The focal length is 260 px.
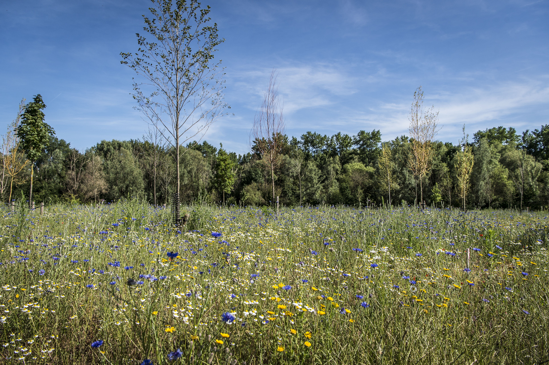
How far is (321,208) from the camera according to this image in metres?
8.55

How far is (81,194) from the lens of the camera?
2947 cm

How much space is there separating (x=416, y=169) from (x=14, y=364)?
1440 centimetres

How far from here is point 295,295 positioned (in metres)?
2.25

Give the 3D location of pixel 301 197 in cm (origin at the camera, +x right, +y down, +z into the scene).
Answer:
(315, 173, 2997)

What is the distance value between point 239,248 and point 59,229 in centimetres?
404

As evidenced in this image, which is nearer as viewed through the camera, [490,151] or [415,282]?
[415,282]

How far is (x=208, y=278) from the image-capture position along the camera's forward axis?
236cm

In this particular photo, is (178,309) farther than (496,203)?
No

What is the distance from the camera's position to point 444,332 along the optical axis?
1.96 m

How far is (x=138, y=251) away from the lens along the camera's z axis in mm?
3764

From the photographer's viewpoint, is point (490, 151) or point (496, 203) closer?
point (496, 203)

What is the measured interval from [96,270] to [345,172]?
36.4m

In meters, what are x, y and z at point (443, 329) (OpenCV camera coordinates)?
(1.33, 1.15, 2.04)

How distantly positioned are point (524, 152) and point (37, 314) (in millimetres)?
33675

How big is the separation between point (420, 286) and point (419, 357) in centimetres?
117

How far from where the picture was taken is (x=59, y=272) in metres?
2.57

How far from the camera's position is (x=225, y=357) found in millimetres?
1513

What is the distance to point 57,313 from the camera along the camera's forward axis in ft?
6.85

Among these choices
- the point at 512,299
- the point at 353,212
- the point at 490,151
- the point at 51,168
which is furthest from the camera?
the point at 51,168

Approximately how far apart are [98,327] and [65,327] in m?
0.22

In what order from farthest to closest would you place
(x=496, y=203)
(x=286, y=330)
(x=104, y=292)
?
(x=496, y=203) > (x=104, y=292) > (x=286, y=330)

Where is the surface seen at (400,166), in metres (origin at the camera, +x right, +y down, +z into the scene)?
(14.83, -1.89, 30.67)
